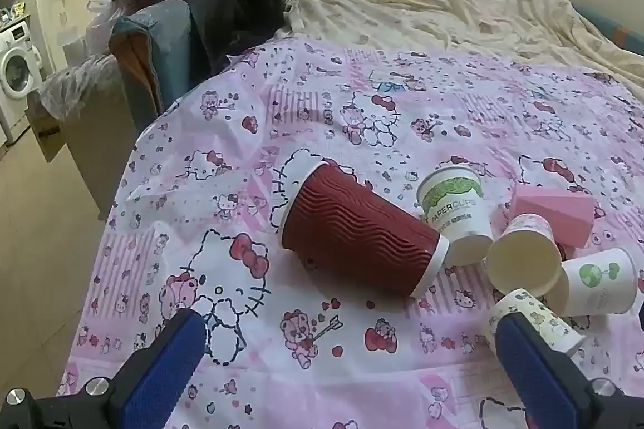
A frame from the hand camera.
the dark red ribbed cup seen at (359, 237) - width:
75 mm
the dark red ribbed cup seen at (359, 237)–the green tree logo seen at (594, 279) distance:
217 mm
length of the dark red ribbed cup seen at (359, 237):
125 mm
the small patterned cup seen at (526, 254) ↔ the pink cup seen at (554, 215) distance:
92 mm
